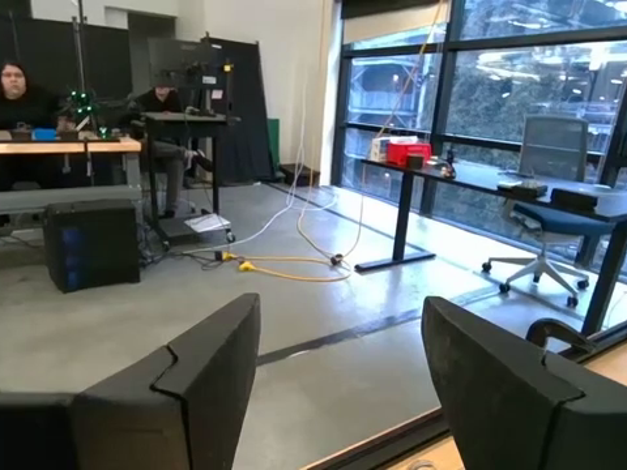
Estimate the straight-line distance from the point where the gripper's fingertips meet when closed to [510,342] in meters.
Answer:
0.04

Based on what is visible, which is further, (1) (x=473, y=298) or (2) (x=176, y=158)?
(2) (x=176, y=158)

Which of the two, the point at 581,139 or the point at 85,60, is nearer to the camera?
the point at 581,139

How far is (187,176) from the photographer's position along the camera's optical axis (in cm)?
395.7

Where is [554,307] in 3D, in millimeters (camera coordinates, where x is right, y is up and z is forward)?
(1493, -451, 2650)

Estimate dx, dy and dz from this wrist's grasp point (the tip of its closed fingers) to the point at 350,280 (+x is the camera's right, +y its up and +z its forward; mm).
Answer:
(241, -285, 2758)

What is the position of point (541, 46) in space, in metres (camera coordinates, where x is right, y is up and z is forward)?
(1.839, 1.526, 3.464)

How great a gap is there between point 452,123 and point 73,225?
3431 mm

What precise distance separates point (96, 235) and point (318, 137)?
3.40m

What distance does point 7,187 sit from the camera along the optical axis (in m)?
2.37

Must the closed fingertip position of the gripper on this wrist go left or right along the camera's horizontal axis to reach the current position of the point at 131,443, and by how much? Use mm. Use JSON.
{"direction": "left", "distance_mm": 26}

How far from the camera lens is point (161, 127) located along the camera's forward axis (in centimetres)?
302.0

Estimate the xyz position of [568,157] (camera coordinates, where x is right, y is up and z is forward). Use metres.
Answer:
(1.686, 0.513, 2.836)

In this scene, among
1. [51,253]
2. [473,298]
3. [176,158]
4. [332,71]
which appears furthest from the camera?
[332,71]

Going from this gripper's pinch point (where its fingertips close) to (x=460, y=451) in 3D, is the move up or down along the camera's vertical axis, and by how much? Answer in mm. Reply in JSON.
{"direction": "down", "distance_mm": 24}

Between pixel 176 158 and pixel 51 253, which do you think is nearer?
pixel 51 253

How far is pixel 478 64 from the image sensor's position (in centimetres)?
388.7

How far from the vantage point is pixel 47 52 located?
3.32m

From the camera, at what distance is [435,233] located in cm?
396.4

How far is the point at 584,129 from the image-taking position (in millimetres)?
2821

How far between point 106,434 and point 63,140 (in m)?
2.81

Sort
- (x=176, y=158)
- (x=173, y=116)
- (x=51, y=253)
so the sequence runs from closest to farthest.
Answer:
(x=51, y=253) → (x=173, y=116) → (x=176, y=158)

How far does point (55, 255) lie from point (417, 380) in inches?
80.05

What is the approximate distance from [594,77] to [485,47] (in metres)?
0.98

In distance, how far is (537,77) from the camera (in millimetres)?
3520

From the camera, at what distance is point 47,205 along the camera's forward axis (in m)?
2.31

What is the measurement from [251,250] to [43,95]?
1.80 m
